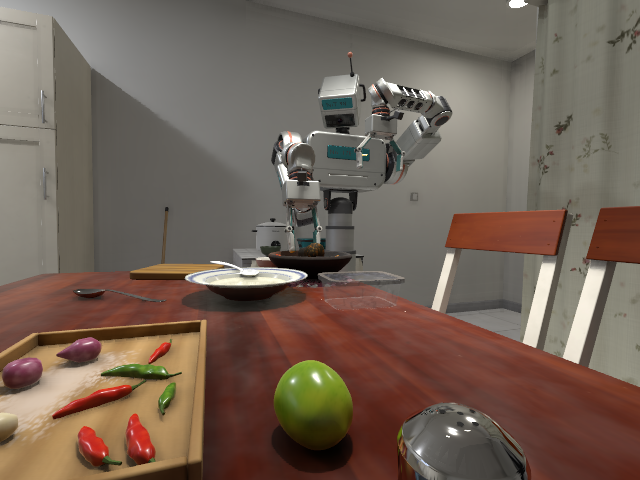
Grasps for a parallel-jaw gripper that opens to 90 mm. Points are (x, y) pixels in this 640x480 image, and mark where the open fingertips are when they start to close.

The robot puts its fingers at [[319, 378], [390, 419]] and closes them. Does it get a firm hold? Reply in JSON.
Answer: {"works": false, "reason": "misses"}

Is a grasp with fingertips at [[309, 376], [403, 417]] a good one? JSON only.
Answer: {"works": false, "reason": "misses"}

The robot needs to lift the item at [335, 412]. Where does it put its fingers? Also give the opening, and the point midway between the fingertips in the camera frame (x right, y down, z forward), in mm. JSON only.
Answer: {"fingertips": [[270, 394], [364, 450]], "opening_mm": 84, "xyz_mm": [-6, 114, 206]}

